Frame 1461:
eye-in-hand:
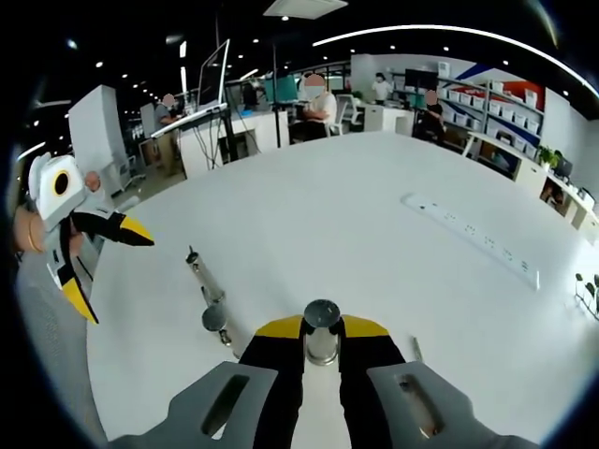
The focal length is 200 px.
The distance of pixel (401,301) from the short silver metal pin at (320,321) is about 4.7 in.
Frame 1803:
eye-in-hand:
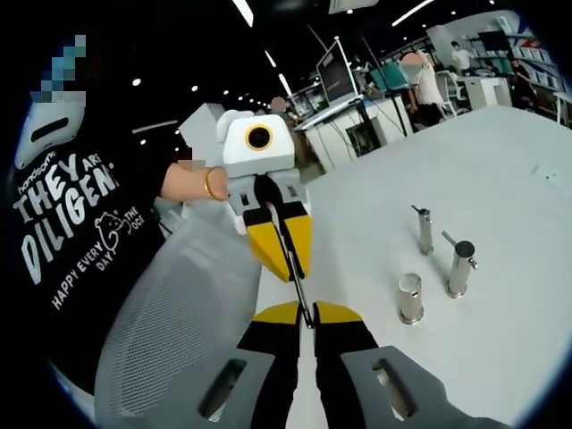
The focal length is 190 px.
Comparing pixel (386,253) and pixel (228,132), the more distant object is pixel (386,253).
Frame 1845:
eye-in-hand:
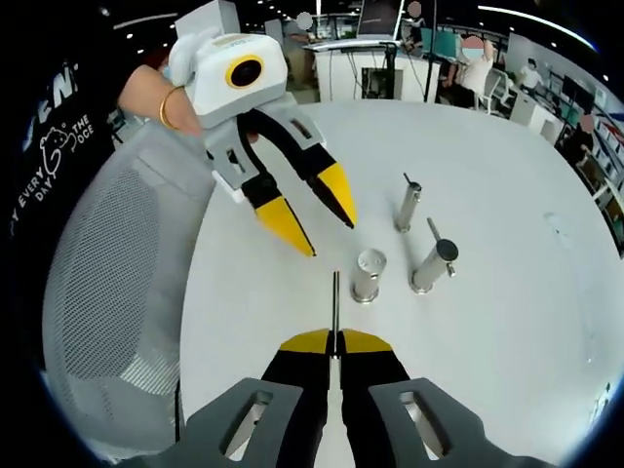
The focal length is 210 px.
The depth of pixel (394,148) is 12.2 in.
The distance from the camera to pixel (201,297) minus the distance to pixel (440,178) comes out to -2.8 in.
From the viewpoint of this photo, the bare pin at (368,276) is 5.2 in away.
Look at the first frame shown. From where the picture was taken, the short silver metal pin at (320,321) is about 3.9 in away.
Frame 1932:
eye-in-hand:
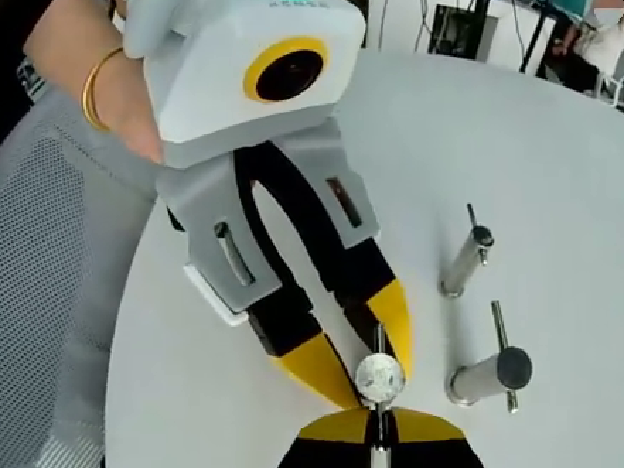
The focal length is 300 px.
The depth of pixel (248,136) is 4.3 in.
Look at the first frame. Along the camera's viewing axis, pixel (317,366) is 5.3 in out.
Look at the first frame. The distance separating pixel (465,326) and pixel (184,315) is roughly 11.7 in.
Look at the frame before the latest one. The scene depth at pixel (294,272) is 8.0 in.
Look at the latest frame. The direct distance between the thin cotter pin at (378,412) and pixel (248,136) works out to 4.6 in.
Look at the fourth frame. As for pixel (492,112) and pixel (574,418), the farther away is pixel (492,112).
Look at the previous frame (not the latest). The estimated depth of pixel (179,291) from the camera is 9.6 in.
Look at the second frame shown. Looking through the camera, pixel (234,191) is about 7.0 in away.
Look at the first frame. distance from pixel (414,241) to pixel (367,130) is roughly 137.3 in
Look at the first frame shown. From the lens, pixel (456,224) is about 10.6 in away.
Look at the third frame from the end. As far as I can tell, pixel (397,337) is 5.5 in from the camera.
